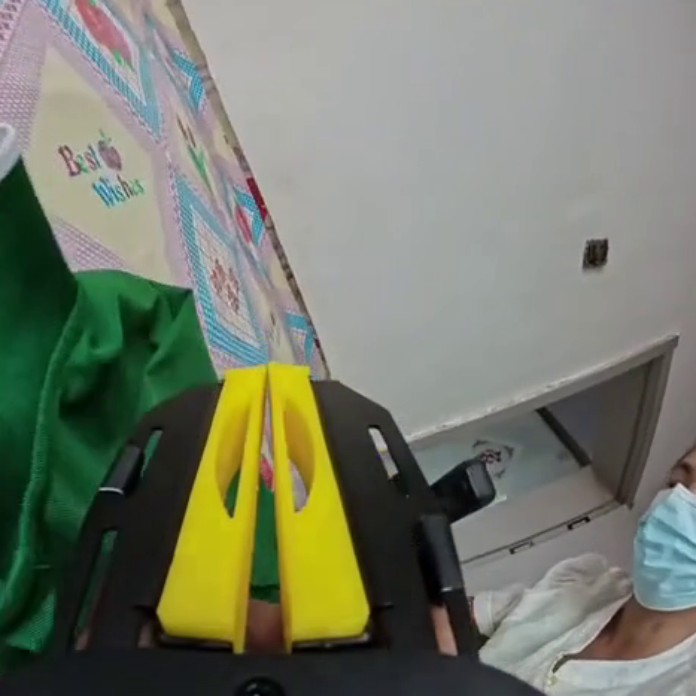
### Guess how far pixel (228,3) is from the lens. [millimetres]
Its depth is about 766 mm.

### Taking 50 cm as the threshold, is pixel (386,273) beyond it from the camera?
yes

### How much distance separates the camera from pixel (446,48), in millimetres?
It's about 915 mm away.

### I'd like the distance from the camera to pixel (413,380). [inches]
It's 54.8 in away.

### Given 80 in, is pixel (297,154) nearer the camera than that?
yes

